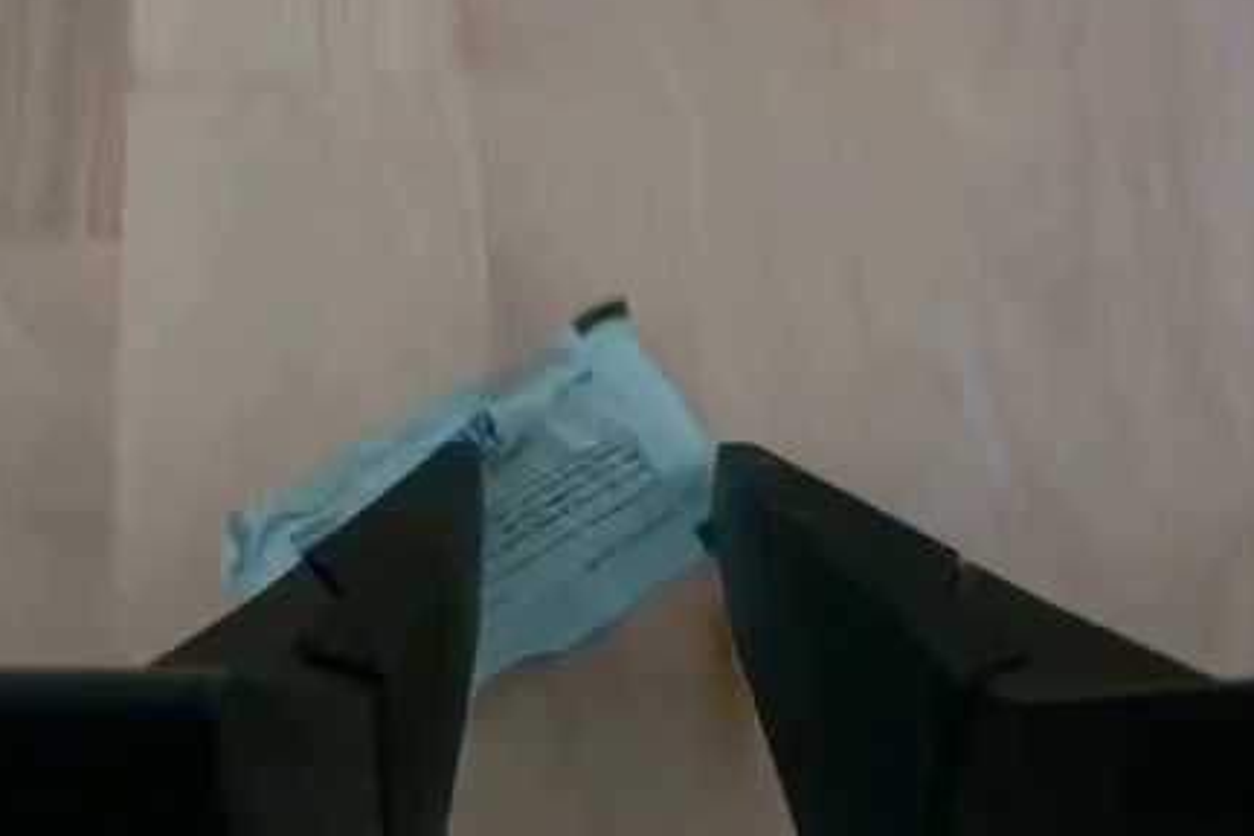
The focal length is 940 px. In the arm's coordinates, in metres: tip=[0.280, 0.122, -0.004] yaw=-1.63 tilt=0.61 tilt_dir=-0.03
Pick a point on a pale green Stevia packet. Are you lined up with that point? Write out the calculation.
Pale green Stevia packet: at (506, 497)
Spot straight below the gripper: (591, 480)
Error right in the image ≈ -0.010 m
Error up in the image ≈ -0.002 m
Image right, in the arm's axes = (cos(yaw), sin(yaw)) = (cos(-1.63), sin(-1.63)) = (-0.059, -0.998)
Image up, in the arm's axes = (-sin(yaw), cos(yaw)) = (0.998, -0.059)
Move = error right × image right + error up × image up = -0.010 × (-0.059, -0.998) + (-0.002) × (0.998, -0.059) = (-0.001, 0.010) m
Target = tip + move = (0.280, 0.122) + (-0.001, 0.010) = (0.279, 0.132) m
Distance to move = √((-0.001)² + 0.010²) = 0.010 m
Lined up (within 0.02 m)? 0.010 < 0.02, so yes
